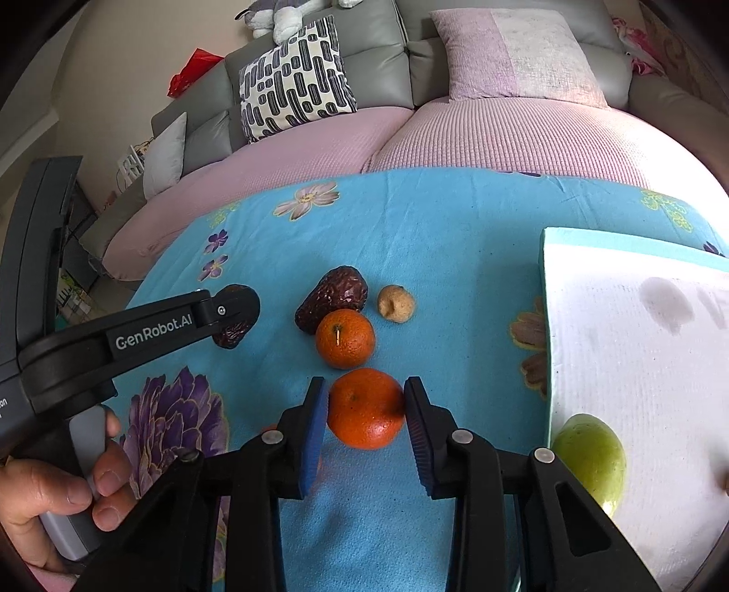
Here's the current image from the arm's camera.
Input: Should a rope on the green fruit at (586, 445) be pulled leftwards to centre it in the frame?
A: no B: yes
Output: B
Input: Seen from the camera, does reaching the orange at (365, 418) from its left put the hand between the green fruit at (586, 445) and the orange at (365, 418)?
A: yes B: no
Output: B
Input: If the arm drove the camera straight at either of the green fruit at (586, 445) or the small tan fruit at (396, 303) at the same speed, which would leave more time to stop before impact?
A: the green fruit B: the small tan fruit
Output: B
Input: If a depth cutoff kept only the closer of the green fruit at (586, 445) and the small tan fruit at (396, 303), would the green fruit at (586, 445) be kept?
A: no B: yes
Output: B
